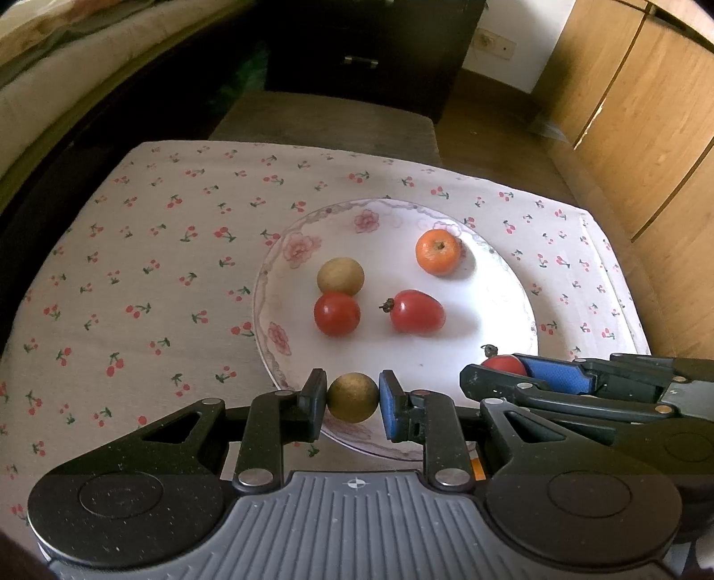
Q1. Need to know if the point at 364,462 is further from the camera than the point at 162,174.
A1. no

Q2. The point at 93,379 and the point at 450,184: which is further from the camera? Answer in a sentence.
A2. Between the point at 93,379 and the point at 450,184, the more distant from the lens is the point at 450,184.

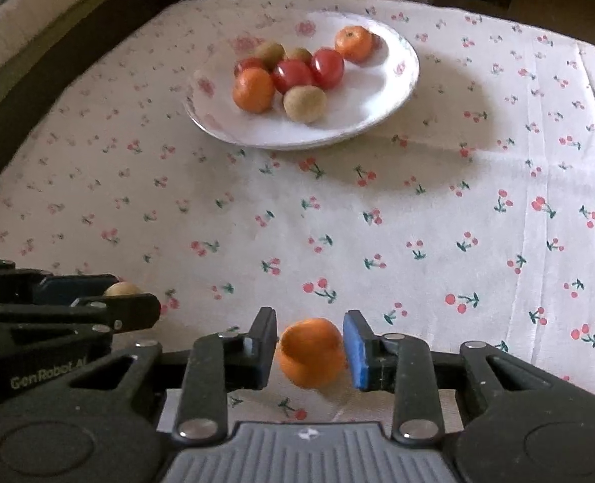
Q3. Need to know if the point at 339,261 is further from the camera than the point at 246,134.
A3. no

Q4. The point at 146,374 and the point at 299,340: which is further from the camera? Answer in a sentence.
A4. Between the point at 146,374 and the point at 299,340, the more distant from the lens is the point at 299,340.

